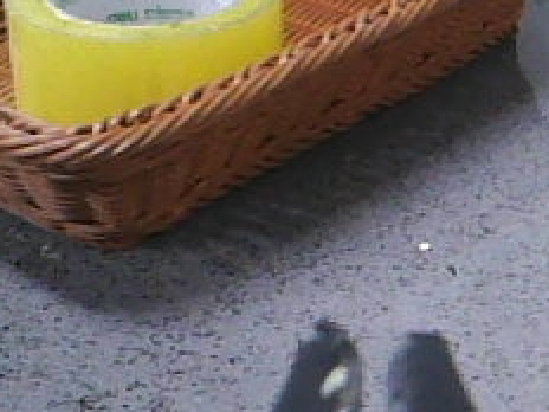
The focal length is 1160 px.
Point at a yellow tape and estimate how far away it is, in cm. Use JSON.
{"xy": [117, 31], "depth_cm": 42.8}
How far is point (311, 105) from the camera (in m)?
0.456
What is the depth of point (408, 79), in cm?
51.0
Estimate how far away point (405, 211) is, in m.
0.438
